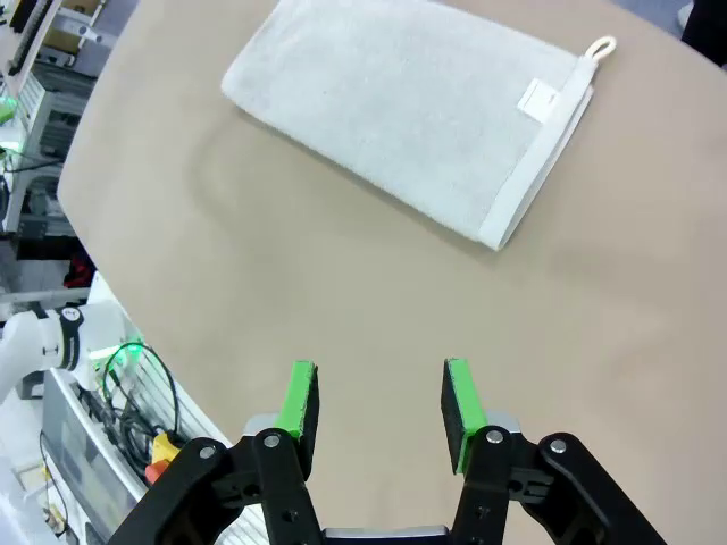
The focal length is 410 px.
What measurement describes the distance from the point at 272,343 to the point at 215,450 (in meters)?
0.319

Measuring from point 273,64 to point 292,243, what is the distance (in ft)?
0.685

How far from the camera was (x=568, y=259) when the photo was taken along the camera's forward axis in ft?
0.960

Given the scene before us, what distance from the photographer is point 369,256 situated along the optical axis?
1.192 ft

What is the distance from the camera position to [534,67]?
0.971 ft

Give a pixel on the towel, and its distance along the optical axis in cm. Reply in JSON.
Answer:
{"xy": [420, 108], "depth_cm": 34.0}

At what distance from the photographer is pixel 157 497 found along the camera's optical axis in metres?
0.079

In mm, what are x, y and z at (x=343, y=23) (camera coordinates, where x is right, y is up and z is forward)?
(-23, 269, 371)

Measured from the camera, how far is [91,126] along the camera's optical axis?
59.3 cm

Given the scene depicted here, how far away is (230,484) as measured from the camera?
92 millimetres

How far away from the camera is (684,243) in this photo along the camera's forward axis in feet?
0.824

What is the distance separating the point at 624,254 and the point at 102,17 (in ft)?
10.373

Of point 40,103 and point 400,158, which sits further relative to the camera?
point 40,103

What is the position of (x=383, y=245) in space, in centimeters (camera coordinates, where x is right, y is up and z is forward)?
(1.6, 3.1, 35.8)

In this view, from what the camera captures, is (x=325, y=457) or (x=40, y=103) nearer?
(x=325, y=457)

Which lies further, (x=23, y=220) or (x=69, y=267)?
(x=69, y=267)

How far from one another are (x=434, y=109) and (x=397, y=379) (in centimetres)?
23.8

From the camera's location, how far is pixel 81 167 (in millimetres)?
600
